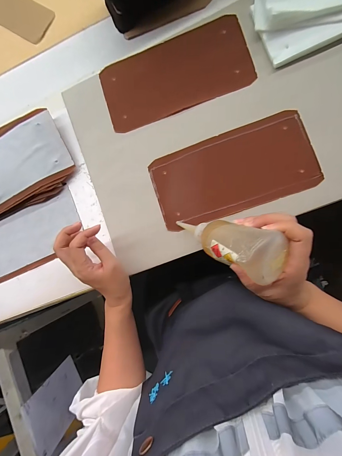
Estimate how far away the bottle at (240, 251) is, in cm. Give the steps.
Edge pixels: (176, 223), (288, 246)
Physical size ≈ 14.7 cm
Apparent size = √((288 − 176)² + (246 − 223)²) = 114 px
Focal length ≈ 230 px
Distance = focal length × physical size / apparent size = 230 × 14.7 / 114 = 29.7 cm
